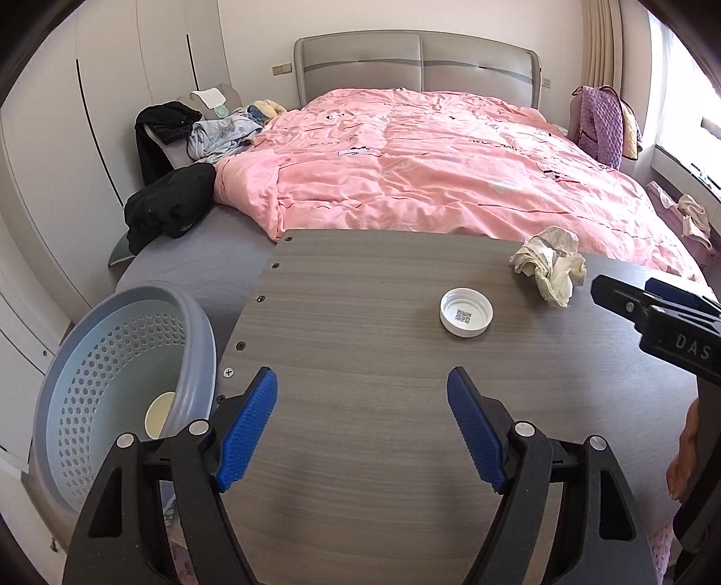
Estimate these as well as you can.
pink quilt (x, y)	x=428, y=171
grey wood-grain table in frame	True
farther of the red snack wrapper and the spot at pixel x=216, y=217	Red snack wrapper not found
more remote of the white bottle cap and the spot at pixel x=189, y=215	The spot at pixel x=189, y=215
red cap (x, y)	Not in frame
